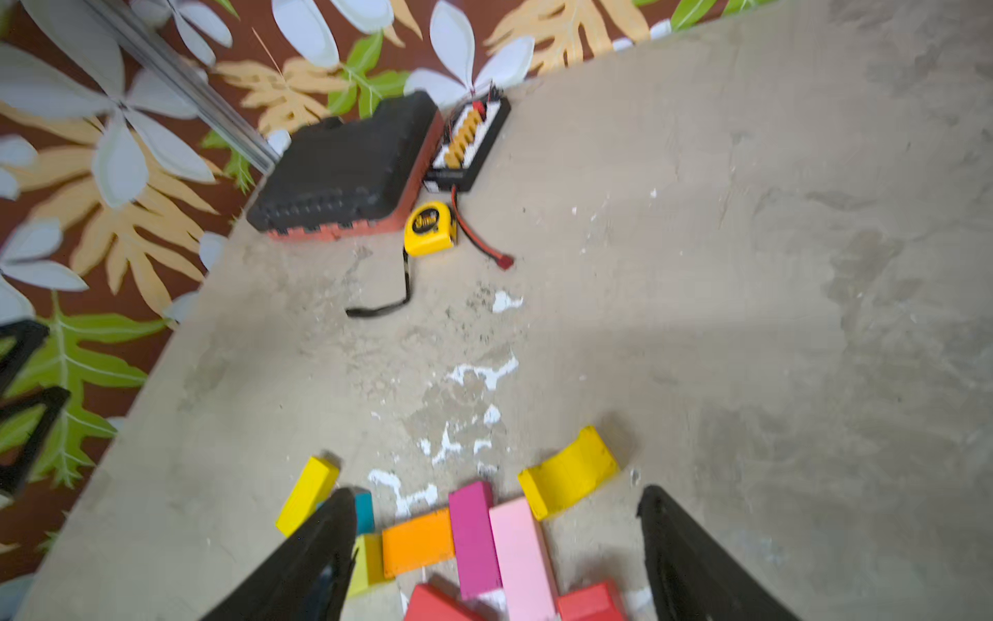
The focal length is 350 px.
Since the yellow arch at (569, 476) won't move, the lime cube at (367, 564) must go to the right in the image to meet it.
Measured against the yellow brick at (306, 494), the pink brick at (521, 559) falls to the right in the image.
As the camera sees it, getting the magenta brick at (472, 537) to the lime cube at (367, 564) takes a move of 7.2 centimeters left, 2.0 centimeters down and 0.4 centimeters forward.
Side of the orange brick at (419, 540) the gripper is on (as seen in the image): right
